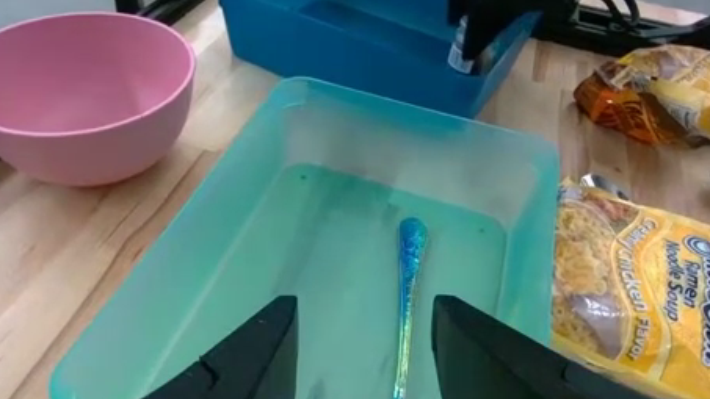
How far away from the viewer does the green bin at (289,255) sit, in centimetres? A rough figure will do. 32
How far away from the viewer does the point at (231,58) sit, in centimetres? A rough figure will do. 48
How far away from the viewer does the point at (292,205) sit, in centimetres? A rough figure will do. 35
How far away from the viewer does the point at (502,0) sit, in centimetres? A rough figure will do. 35
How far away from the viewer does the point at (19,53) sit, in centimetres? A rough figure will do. 35
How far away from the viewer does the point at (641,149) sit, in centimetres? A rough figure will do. 46
